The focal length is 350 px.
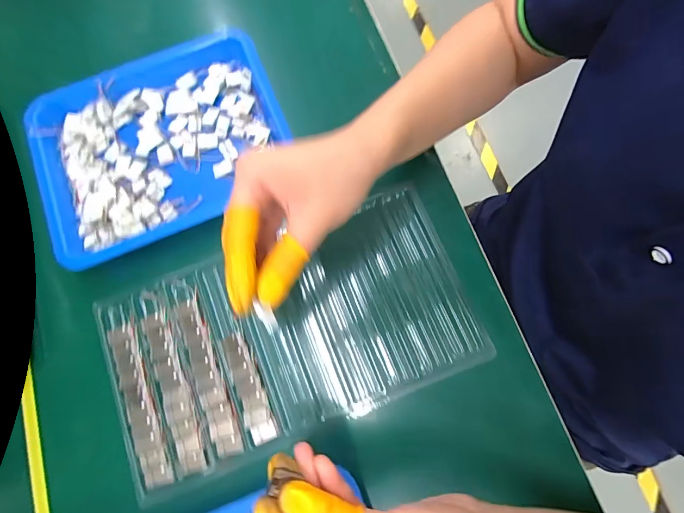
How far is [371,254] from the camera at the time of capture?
12.22 inches

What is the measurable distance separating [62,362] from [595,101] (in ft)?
1.474

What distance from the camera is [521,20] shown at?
0.265 m

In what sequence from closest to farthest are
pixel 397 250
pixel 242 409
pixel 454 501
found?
pixel 454 501 → pixel 242 409 → pixel 397 250

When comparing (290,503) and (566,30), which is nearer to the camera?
(290,503)

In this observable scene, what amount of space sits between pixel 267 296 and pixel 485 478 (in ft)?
0.761

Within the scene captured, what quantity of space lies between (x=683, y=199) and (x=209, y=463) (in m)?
0.339

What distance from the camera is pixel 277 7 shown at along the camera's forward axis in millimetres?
391

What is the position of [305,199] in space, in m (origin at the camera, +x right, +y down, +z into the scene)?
(-0.021, -0.033, 0.203)

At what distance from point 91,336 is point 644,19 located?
0.453 metres

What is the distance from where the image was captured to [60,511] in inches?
10.01

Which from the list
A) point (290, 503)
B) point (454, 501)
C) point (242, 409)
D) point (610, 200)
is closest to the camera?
point (290, 503)

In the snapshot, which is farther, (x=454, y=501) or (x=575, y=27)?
(x=575, y=27)

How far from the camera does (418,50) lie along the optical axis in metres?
1.229

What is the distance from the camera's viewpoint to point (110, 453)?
0.285 m

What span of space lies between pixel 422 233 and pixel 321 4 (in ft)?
0.897

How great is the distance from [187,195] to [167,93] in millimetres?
108

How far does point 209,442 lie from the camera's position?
26.9 cm

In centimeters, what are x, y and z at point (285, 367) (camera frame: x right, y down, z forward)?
(-4.6, 8.9, 28.2)

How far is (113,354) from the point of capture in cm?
28.3

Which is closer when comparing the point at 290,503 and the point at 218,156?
the point at 290,503

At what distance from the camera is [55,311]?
30.1cm

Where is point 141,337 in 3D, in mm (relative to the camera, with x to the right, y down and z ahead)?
(-163, 66, 287)
